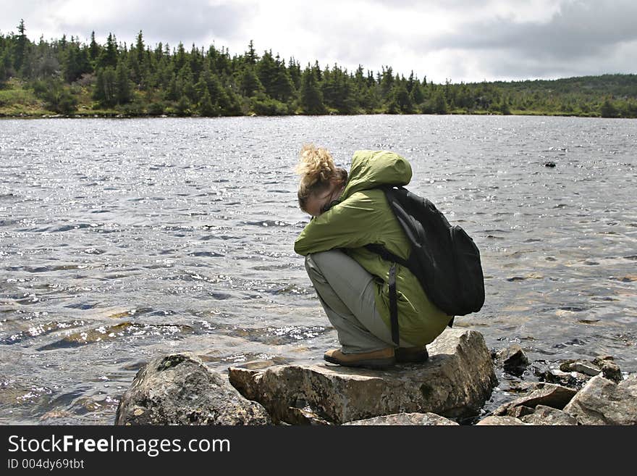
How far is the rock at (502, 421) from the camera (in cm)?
524.2
